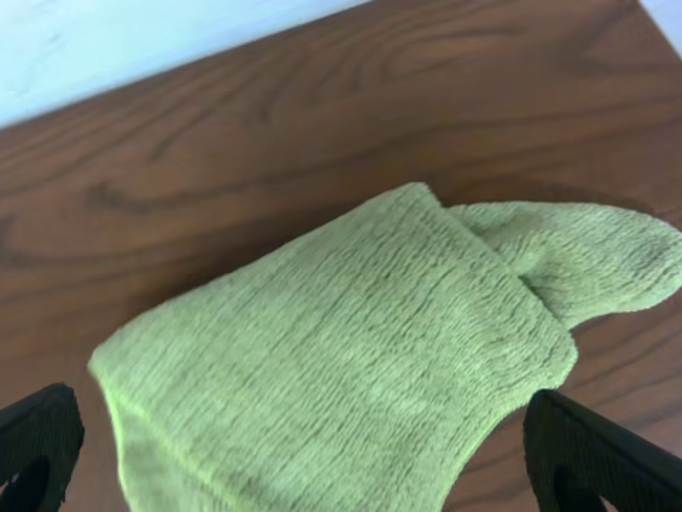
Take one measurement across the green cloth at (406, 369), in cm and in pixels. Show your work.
Real span ≈ 13.7 cm
Endpoints: (332, 222), (458, 472)
Span in pixels = √((458 − 332)² + (472 − 222)²) = 280 px
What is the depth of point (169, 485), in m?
0.22
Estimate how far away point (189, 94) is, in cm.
30.3
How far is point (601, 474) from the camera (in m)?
0.07
